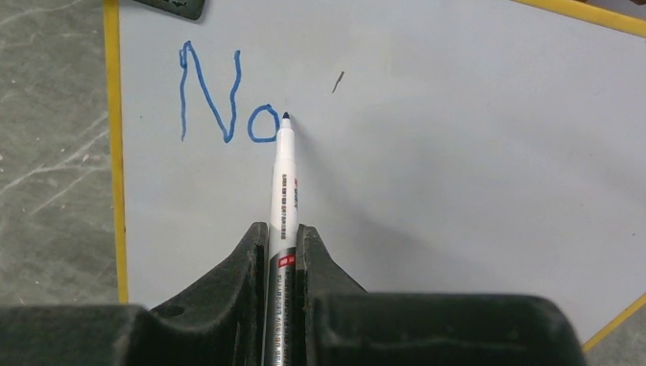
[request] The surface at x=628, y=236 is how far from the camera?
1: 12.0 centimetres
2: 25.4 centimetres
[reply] 2: 25.4 centimetres
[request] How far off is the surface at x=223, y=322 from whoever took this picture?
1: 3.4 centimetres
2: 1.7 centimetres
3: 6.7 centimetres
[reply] 3: 6.7 centimetres
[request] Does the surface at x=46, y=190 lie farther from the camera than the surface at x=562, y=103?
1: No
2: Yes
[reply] 2: Yes
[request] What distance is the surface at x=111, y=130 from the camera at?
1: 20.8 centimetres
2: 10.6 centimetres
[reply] 1: 20.8 centimetres
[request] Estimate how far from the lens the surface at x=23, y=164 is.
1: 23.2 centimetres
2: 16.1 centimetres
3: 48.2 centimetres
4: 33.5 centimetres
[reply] 4: 33.5 centimetres
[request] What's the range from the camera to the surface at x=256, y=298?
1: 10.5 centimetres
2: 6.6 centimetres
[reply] 1: 10.5 centimetres
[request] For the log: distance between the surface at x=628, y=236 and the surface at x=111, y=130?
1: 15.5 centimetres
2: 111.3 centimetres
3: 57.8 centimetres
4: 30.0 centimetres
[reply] 4: 30.0 centimetres
